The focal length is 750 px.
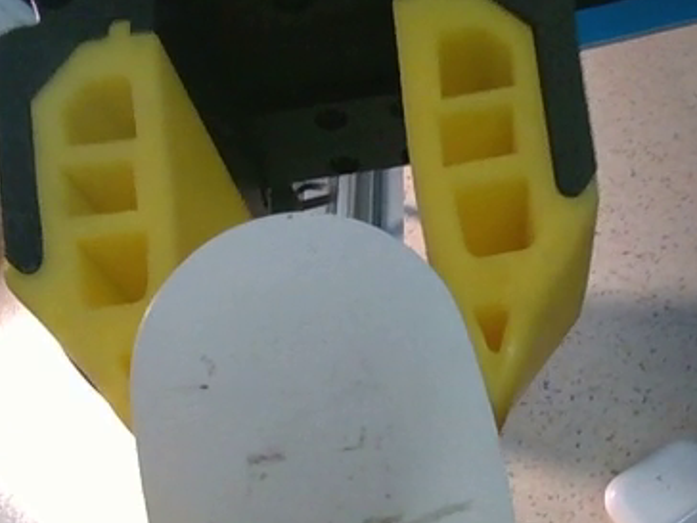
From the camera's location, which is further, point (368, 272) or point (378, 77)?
point (378, 77)

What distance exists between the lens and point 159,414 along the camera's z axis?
8.3cm

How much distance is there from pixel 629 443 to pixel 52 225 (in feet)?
1.167

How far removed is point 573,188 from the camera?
0.326 ft

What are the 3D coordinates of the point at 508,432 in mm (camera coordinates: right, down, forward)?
(92, 98, 420)

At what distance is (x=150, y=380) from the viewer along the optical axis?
84 millimetres

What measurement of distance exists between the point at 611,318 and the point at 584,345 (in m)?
0.025

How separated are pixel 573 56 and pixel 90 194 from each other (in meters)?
0.072

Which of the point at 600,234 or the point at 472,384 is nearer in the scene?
the point at 472,384

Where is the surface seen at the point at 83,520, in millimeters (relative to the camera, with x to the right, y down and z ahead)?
(-170, 167, 493)

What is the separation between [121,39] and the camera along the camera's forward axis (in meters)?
0.117

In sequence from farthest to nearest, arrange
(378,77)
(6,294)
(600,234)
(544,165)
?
(6,294), (600,234), (378,77), (544,165)

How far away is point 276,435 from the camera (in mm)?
80

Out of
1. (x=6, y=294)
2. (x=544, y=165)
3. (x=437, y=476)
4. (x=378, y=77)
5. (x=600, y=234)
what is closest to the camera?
(x=437, y=476)

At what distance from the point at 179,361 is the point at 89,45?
5.7 cm

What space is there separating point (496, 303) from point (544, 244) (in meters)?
0.010

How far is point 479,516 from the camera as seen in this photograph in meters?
0.081

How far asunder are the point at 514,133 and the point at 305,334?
44 millimetres

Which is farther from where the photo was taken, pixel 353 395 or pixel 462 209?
pixel 462 209

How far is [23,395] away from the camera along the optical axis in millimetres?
587

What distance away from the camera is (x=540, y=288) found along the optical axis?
0.320 ft

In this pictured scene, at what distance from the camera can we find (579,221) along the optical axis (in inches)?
3.90

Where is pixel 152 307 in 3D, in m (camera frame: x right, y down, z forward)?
(-0.022, 0.005, 0.087)
